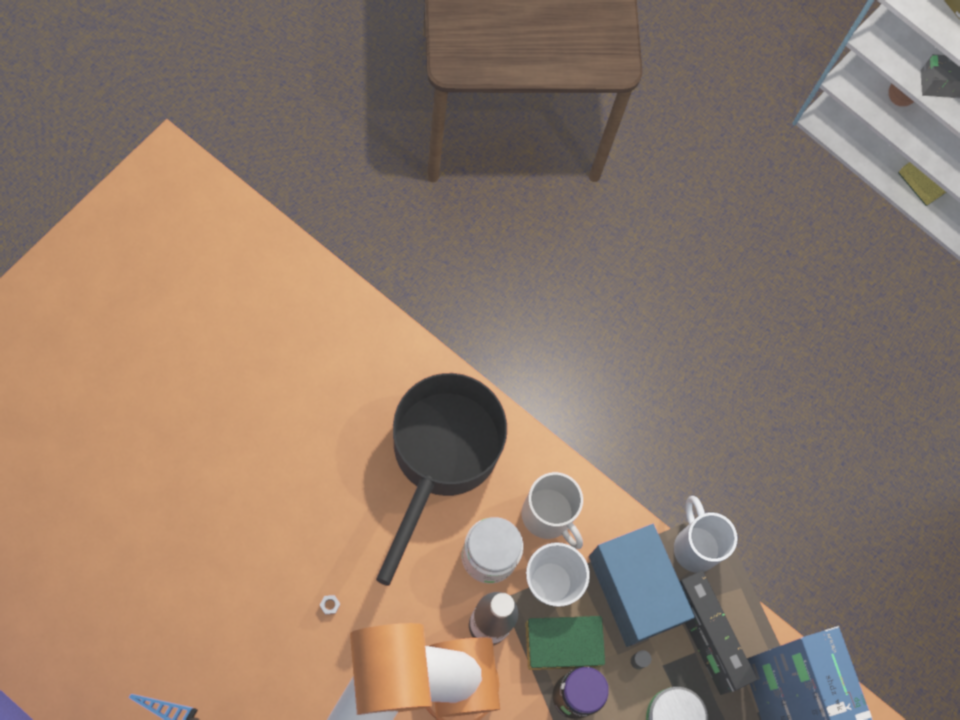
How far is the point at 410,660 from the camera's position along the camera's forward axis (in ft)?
5.174

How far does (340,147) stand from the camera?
3178 millimetres

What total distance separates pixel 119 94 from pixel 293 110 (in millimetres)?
405

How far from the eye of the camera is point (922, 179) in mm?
3211

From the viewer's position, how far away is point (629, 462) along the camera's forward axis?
299.7cm

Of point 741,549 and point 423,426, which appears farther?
point 741,549

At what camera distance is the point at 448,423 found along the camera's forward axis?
2.105 meters

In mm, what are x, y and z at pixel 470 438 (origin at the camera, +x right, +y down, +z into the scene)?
(-15, 121, 2100)

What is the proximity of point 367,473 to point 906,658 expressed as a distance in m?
1.444

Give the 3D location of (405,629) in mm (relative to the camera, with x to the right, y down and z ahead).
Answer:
(-87, 314, 1586)

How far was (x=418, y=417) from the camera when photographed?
210.4cm

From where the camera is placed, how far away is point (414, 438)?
6.869 feet

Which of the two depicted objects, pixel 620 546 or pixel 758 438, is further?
pixel 758 438

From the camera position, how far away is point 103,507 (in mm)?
2030

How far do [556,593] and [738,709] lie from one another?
31.5 centimetres

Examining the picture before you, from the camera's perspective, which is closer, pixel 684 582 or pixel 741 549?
pixel 684 582

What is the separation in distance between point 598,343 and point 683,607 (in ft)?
3.918
